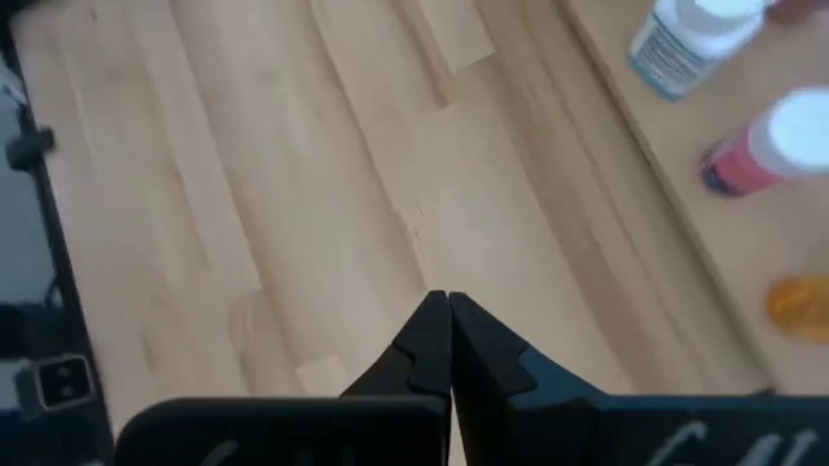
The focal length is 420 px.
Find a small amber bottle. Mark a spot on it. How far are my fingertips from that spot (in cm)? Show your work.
Where the fingertips would meet: pixel (453, 306), depth ≈ 10.9 cm
Small amber bottle: pixel (798, 293), depth ≈ 24.8 cm
Forward = object depth - fingertip depth = 24.8 - 10.9 = 13.9 cm
Right of the fingertips ≈ 22.0 cm
Down from the fingertips ≈ 1.6 cm
Straight-line distance = √(forward² + right² + down²) = √(13.9² + 22.0² + 1.6²) = 26.1 cm
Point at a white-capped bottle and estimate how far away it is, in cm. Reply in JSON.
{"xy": [775, 153], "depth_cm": 20.4}
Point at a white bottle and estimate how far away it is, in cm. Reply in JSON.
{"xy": [697, 31], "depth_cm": 22.2}
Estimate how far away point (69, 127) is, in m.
0.448
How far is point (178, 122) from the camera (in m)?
0.420
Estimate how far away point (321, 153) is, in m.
0.384
